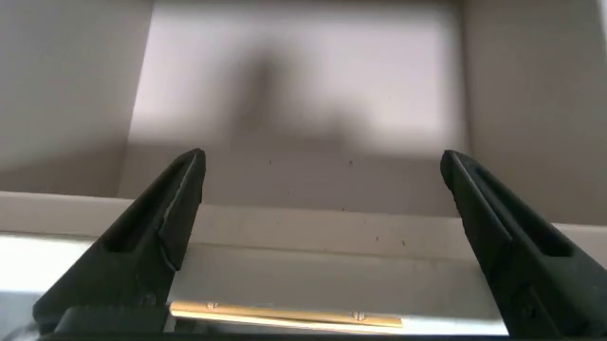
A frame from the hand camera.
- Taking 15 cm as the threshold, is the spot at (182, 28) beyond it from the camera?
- yes
